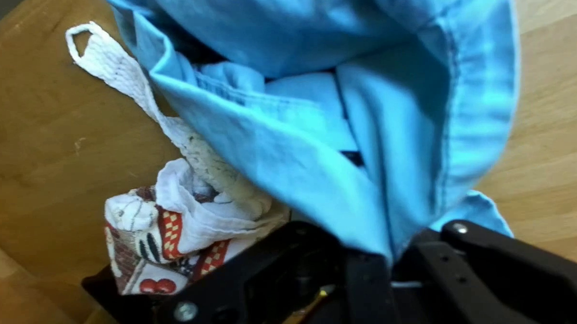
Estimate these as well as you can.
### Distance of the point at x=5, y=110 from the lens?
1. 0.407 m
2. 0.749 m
1. 0.407 m

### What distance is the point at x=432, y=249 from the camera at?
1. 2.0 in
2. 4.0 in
2. 4.0 in

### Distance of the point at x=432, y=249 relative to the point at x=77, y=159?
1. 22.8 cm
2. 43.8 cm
2. 43.8 cm

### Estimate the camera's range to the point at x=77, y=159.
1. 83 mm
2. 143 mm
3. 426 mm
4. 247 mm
3. 426 mm

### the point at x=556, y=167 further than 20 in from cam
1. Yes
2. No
2. No

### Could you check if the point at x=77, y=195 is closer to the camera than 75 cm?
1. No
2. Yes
2. Yes

